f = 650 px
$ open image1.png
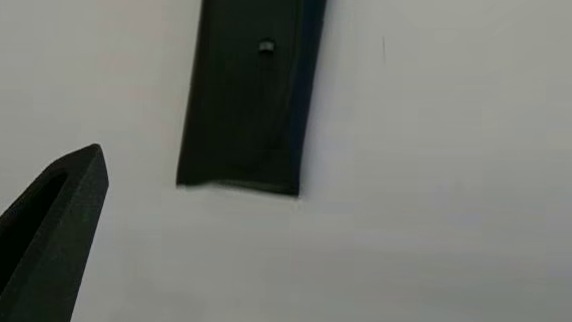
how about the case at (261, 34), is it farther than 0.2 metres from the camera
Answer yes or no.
Yes

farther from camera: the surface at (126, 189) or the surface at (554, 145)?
surface at (126, 189)

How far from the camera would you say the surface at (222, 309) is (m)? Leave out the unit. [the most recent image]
0.420

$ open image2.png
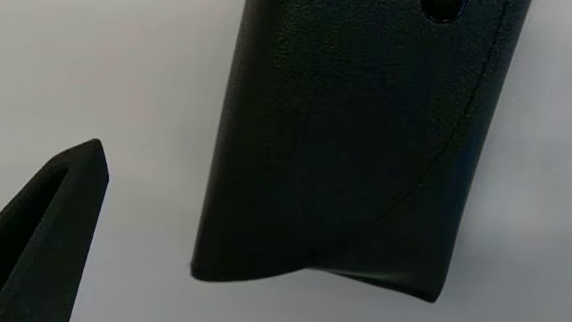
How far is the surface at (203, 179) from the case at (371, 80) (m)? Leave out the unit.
0.084

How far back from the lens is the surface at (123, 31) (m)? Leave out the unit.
0.224

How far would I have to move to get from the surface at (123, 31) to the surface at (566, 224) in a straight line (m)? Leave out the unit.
0.156

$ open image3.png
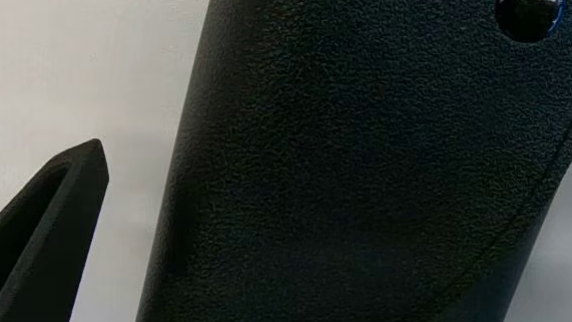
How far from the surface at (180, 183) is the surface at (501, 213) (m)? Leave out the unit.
0.056

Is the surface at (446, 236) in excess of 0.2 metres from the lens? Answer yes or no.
No

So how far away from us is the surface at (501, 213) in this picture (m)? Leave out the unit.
0.108

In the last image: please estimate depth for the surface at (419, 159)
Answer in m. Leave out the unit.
0.107

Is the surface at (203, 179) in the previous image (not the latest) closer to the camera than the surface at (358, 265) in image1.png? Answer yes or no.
Yes

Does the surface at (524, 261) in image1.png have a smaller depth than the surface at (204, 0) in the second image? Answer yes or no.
No

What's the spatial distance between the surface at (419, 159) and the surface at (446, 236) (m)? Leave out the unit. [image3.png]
0.014

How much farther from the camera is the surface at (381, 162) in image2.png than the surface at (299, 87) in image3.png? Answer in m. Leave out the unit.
0.057

